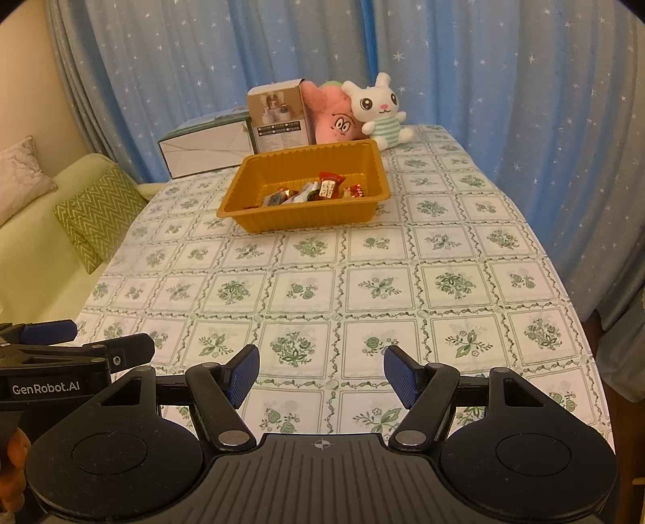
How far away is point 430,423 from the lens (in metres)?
0.062

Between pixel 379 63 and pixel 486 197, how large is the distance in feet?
1.692

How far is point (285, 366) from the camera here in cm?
32.6

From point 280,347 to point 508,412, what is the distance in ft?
1.000

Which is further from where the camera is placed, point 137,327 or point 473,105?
point 473,105

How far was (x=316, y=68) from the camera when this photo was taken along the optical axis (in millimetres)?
790

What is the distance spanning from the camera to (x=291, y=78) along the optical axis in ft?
2.758

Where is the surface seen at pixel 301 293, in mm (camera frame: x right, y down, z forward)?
(-27, 19, 398)

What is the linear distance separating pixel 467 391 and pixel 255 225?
0.457 metres

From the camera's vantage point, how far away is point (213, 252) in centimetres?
49.3

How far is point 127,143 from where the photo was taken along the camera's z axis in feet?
4.016

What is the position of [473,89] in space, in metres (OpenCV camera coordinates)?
(0.457, -0.570, 0.693)

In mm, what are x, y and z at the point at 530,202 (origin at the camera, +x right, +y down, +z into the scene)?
(717, -261, 835)

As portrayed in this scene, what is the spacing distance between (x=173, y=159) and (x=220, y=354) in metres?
0.635

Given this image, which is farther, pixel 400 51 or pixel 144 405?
pixel 400 51

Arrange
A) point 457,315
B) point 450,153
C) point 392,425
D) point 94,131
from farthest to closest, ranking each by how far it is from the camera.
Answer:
point 94,131 → point 450,153 → point 457,315 → point 392,425

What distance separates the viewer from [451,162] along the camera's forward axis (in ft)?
1.925

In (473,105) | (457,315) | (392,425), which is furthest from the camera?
(473,105)

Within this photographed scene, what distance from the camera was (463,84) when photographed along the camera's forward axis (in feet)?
2.281

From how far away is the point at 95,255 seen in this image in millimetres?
1100

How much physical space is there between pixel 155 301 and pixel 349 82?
0.624 metres

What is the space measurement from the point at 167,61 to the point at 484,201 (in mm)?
1231

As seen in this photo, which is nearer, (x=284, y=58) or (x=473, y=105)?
(x=473, y=105)
